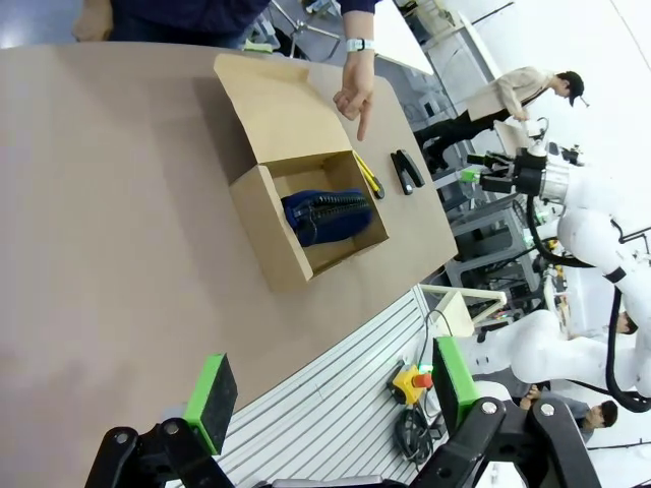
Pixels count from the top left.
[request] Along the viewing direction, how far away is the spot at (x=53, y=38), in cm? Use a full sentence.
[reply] The distance from the camera to the spot at (x=53, y=38) comes out to 106.0 cm.
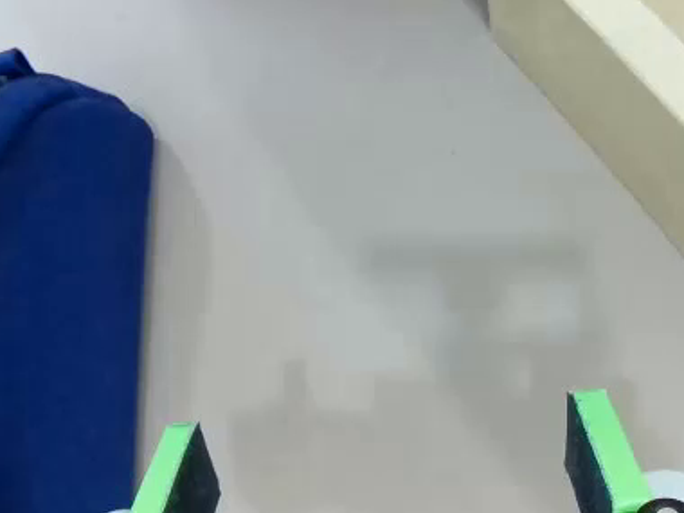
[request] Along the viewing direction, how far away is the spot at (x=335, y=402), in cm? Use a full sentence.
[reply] The distance from the camera to the spot at (x=335, y=402) comes out to 25.1 cm.
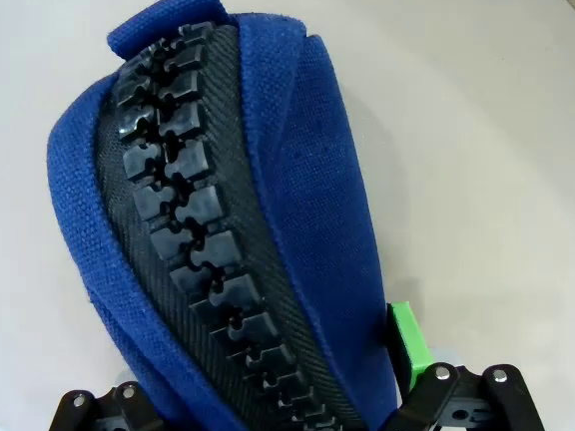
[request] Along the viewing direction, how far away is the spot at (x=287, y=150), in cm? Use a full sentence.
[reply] The distance from the camera to the spot at (x=287, y=150) comes out to 8.0 cm.
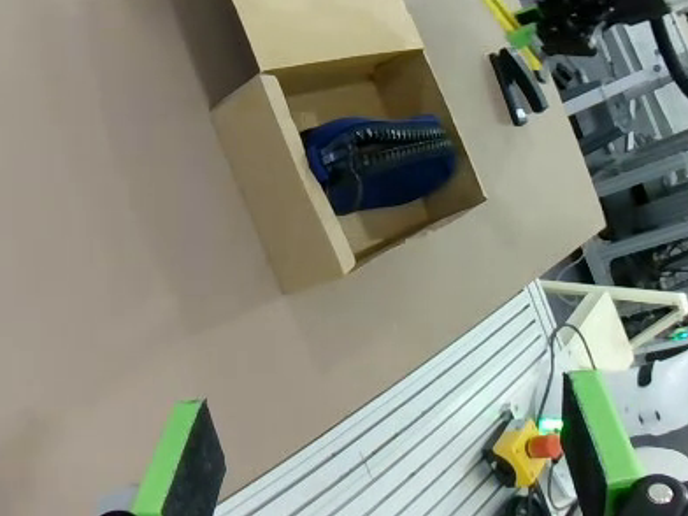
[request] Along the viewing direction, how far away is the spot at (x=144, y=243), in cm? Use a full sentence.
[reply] The distance from the camera to the spot at (x=144, y=243) comes out to 49.4 cm.
